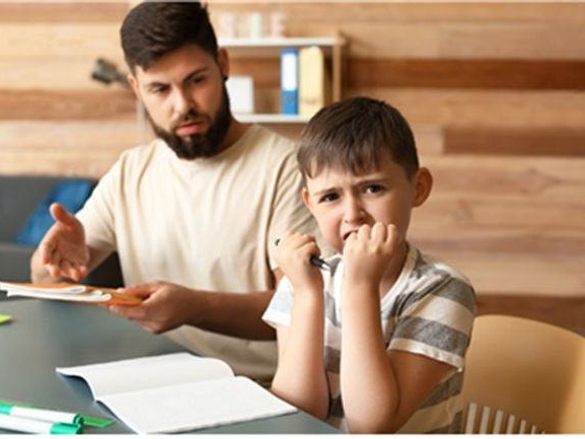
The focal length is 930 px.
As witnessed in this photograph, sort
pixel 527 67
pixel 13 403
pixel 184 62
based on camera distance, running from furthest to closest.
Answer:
pixel 527 67
pixel 184 62
pixel 13 403

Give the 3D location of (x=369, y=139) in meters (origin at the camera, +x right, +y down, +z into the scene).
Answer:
(0.12, -0.12, 1.43)

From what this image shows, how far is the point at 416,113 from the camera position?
485 centimetres

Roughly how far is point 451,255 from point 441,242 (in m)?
0.09

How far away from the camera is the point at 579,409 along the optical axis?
1.52 metres

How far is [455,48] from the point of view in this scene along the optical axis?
4.83m

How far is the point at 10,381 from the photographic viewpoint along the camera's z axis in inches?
56.2

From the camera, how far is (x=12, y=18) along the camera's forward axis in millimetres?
5151

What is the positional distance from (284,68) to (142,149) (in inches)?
96.0

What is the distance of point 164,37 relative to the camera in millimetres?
2024

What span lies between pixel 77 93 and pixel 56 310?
11.2 feet

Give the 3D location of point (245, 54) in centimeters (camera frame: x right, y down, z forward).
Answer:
(-25, -87, 491)

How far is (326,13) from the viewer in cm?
489

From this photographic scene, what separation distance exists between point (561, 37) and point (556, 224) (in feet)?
3.17

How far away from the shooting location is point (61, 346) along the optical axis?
5.38 feet

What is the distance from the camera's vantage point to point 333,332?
1435 millimetres

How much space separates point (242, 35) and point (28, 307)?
3126mm

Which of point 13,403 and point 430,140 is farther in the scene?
point 430,140

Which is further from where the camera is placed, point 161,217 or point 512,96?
point 512,96

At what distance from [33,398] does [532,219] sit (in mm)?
3905

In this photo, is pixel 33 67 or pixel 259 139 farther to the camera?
pixel 33 67

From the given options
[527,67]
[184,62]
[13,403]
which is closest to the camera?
[13,403]

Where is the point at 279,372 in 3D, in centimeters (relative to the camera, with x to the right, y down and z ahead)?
(-2, 23, 137)
